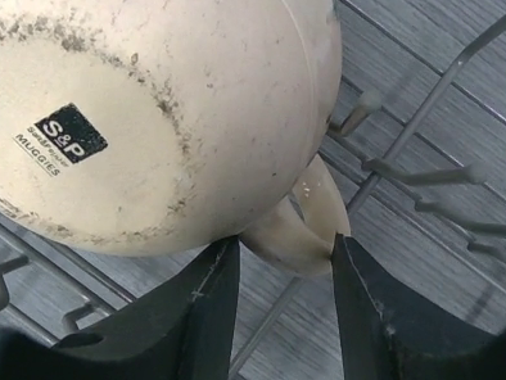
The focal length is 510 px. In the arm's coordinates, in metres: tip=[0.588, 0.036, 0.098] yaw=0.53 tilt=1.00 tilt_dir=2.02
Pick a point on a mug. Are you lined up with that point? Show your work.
Mug: pixel (123, 39)
Spot straight below the gripper: (285, 245)
Offset right in the image ≈ -0.035 m
Offset up in the image ≈ 0.035 m
Image right, in the arm's axes = (cos(yaw), sin(yaw)) = (cos(0.53), sin(0.53)) = (0.863, 0.506)
Image up, in the arm's axes = (-sin(yaw), cos(yaw)) = (-0.506, 0.863)
Move = offset right × image right + offset up × image up = -0.035 × (0.863, 0.506) + 0.035 × (-0.506, 0.863) = (-0.048, 0.012) m
Target = tip + move = (0.588, 0.036) + (-0.048, 0.012) = (0.540, 0.048) m
Length of the move = √((-0.048)² + 0.012²) = 0.049 m
Lined up (within 0.02 m)? 0.049 ≥ 0.02, so no
